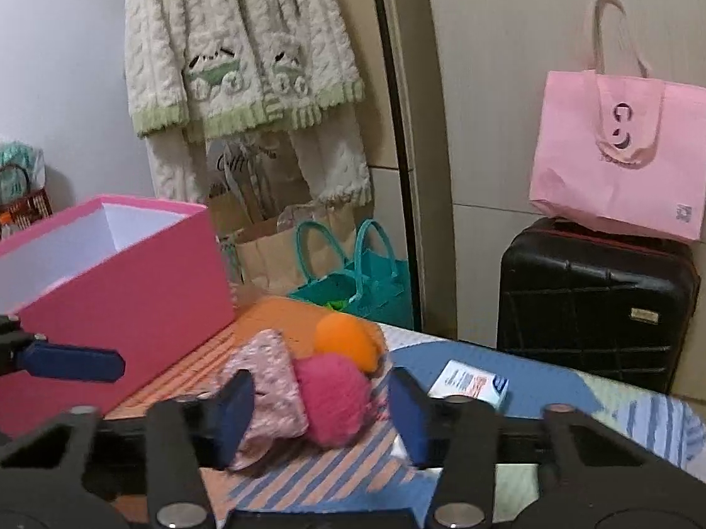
Check the length of the fuzzy hot-pink plush. I need it in cm. Reply in plain English.
My estimate is 5.5 cm.
Any idea how wide the fuzzy hot-pink plush is? I need it in cm. Reply in plain English.
Best guess: 3.8 cm.
What distance is the pink box from the camera at? I need it in cm. Reply in plain English.
It's roughly 31.4 cm from the lens.
How far does the camera sit from the fuzzy hot-pink plush? I need it in cm. Reply in plain English.
Around 25.5 cm.
